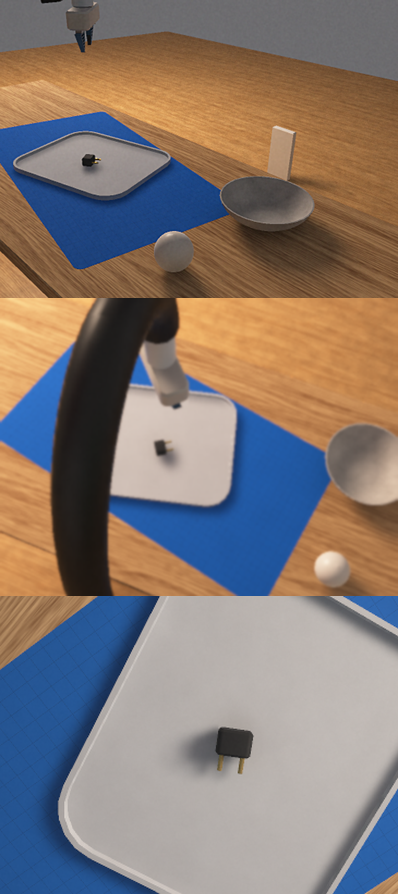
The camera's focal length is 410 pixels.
the plug @ x=233, y=745 depth from viewpoint (millimetres) = 356
the tray @ x=304, y=715 depth from viewpoint (millimetres) = 369
the spot at x=368, y=799 depth from viewpoint (millimetres) = 377
the spot at x=176, y=679 depth from viewpoint (millimetres) = 372
